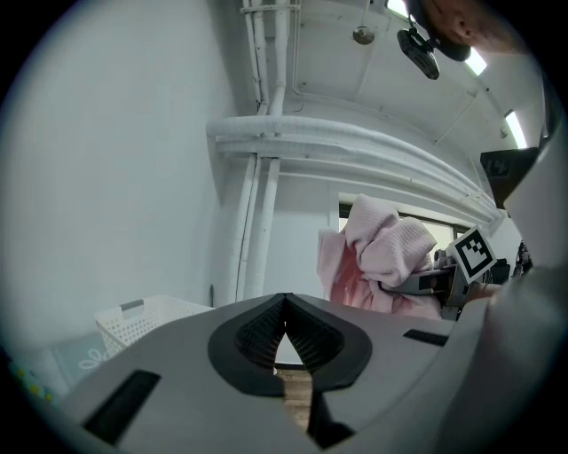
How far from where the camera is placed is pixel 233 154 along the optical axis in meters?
1.148

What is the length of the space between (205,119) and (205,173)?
1.406ft

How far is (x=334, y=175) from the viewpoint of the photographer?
52.54 inches

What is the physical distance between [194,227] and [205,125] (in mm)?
789

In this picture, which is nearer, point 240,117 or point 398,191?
point 240,117

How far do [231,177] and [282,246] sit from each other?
2.936 ft

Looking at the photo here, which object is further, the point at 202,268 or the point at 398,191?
the point at 398,191

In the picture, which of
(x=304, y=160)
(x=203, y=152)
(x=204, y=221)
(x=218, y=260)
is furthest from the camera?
(x=304, y=160)

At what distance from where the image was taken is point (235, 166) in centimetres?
134.3

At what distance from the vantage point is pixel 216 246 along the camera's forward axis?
1.193 metres

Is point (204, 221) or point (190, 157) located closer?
point (190, 157)

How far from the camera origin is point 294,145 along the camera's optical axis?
0.987 metres

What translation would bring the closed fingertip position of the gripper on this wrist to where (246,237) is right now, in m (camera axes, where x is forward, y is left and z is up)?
(0.876, 0.291, -0.020)

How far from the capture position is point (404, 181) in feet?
4.245

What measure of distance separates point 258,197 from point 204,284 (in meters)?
0.905

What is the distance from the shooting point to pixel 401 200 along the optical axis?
4.206 ft

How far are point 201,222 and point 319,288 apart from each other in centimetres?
115.7

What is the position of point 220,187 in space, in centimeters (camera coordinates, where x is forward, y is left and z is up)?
(119.8, 61.2, 38.9)

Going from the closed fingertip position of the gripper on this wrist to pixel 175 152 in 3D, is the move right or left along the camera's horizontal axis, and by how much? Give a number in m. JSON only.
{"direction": "left", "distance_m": 0.642}

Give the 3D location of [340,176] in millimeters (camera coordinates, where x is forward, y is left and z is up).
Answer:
(1332, -609, 558)

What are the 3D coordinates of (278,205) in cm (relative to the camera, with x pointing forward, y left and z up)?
(127.5, 5.4, 21.5)

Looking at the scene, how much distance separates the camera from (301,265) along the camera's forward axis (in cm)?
116.2

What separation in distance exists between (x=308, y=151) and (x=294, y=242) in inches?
31.38

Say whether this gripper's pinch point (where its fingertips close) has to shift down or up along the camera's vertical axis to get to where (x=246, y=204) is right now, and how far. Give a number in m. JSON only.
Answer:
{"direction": "up", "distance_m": 0.237}

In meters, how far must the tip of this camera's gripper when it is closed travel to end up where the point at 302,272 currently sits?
1.108

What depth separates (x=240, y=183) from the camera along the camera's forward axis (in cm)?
130.8

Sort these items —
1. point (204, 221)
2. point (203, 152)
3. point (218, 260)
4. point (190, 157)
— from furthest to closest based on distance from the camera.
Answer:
point (218, 260)
point (204, 221)
point (203, 152)
point (190, 157)
